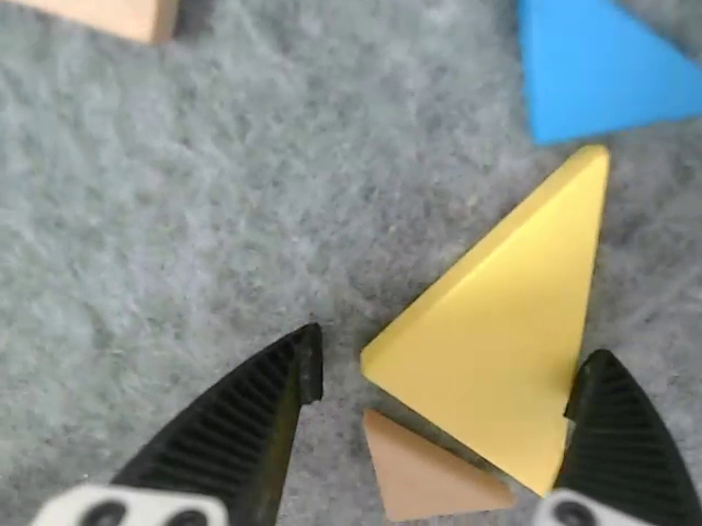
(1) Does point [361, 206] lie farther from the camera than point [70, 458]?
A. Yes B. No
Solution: B
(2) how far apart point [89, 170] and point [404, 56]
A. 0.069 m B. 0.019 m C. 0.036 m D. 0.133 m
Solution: A
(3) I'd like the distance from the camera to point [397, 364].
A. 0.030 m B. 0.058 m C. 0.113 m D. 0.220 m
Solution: C
